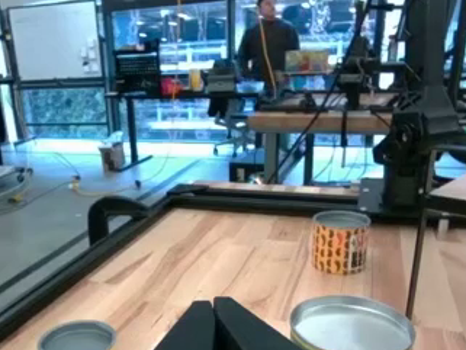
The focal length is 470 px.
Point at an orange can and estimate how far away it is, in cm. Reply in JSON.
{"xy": [341, 225], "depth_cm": 53.6}
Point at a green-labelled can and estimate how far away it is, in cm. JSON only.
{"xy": [354, 333], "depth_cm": 26.1}
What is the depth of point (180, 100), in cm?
399.3
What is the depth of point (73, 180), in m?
4.066
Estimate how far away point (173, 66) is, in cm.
407.6
